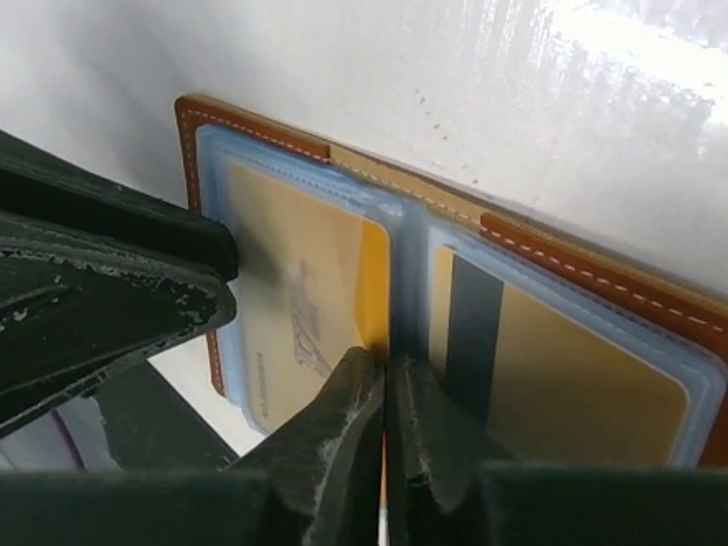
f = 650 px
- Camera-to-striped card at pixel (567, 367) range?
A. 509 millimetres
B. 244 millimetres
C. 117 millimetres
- C. 117 millimetres
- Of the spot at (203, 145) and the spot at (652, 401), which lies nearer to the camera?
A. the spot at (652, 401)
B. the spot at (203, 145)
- A. the spot at (652, 401)
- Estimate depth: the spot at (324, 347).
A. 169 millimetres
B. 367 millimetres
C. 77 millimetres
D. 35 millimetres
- A. 169 millimetres
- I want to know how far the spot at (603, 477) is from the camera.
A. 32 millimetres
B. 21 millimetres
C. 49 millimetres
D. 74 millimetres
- A. 32 millimetres
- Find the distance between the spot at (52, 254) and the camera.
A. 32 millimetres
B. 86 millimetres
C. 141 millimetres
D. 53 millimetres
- C. 141 millimetres
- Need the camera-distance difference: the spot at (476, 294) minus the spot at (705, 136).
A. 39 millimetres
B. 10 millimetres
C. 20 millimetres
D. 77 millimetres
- A. 39 millimetres
